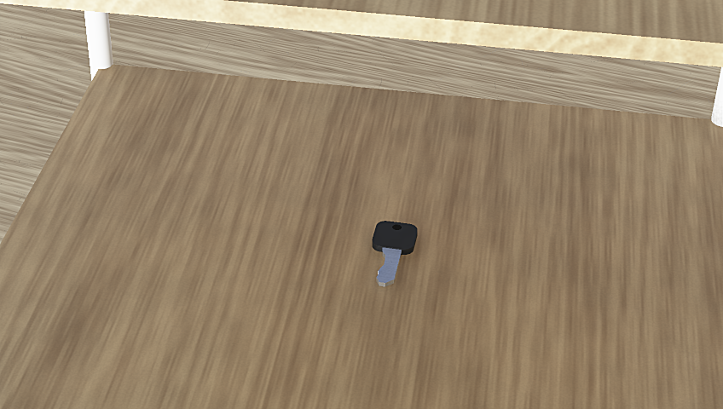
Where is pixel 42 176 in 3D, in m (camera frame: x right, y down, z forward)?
(-0.145, -0.013, 0.642)

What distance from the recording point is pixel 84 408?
525 mm

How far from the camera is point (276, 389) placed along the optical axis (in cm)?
53.5

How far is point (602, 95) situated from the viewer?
275.2 centimetres

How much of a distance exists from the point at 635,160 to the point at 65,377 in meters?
0.285

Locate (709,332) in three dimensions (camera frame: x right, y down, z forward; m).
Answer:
(0.139, 0.051, 0.566)

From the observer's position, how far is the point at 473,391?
536 mm

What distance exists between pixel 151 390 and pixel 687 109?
2310mm

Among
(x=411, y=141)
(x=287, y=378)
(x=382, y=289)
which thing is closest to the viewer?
(x=287, y=378)

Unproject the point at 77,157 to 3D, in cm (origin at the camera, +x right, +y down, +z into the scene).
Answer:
(-13.2, -2.2, 65.5)

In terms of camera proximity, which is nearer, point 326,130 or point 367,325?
point 367,325

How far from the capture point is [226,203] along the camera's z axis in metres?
0.629

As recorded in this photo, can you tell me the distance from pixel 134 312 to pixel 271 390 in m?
0.072

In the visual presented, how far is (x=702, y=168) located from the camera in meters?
0.659

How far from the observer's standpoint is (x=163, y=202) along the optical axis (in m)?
0.629

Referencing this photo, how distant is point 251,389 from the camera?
53.5cm

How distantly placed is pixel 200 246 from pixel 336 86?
14.3cm

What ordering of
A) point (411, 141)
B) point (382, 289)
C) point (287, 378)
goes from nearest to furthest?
point (287, 378)
point (382, 289)
point (411, 141)

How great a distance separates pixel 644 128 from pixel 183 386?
0.274m

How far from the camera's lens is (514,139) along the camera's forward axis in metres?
0.675

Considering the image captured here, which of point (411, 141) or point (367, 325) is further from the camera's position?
point (411, 141)

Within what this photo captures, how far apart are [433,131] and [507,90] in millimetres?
2103
